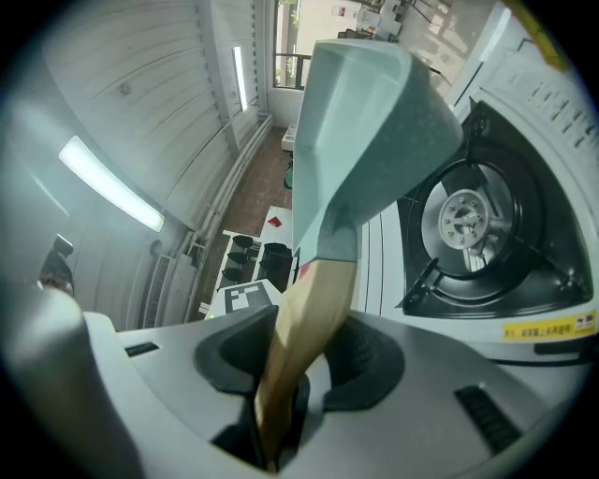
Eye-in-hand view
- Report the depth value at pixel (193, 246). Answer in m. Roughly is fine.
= 1.9
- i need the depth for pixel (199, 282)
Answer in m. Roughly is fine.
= 2.1
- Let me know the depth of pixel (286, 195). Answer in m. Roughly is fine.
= 2.8
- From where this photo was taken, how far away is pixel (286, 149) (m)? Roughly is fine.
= 3.2
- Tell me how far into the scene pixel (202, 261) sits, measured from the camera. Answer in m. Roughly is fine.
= 2.1
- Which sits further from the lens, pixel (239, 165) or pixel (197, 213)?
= pixel (239, 165)
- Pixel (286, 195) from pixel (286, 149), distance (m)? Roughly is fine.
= 1.4
